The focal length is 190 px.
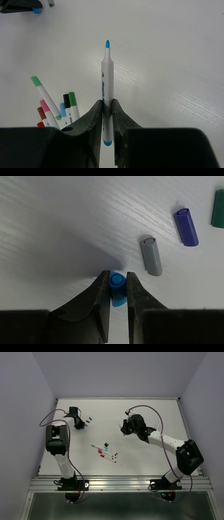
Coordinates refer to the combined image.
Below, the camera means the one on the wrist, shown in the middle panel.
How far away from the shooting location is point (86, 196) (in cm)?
12.3

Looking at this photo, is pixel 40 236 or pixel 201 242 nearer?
pixel 40 236

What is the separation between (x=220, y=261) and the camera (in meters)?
0.178

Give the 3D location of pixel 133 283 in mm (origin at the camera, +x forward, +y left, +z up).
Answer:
(113, -13, -14)

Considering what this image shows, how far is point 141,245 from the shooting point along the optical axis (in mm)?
147

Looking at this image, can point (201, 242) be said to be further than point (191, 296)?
No

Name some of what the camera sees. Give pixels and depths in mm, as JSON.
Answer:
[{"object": "blue cap", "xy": [116, 279], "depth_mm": 132}, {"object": "loose caps", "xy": [186, 226], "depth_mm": 143}]

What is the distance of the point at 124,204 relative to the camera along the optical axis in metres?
0.131

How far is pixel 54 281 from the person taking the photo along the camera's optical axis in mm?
143

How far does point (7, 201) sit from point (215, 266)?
0.580 feet

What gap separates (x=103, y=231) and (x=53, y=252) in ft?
0.121

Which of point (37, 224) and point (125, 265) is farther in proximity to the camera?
point (125, 265)

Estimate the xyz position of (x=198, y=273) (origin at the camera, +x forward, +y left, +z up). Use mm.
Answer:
(177, -82, -13)

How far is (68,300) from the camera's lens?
0.153 metres

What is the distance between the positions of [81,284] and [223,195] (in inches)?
5.09

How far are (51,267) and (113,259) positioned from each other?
45 millimetres

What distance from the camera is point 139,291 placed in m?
0.100

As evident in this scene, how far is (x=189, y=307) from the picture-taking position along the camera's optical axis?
19.5cm
